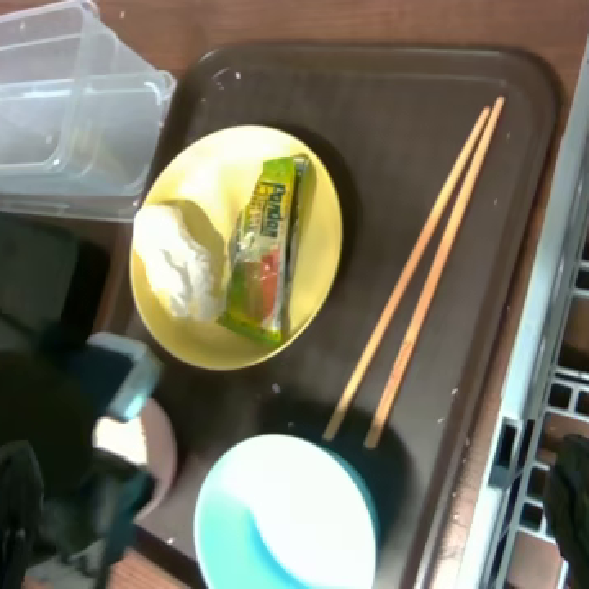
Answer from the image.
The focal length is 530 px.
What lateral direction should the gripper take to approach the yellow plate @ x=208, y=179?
left
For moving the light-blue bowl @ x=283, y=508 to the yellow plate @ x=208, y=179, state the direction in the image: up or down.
up
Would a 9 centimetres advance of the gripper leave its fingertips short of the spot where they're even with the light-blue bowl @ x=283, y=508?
yes
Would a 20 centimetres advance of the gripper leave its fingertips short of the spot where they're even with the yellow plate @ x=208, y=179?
yes
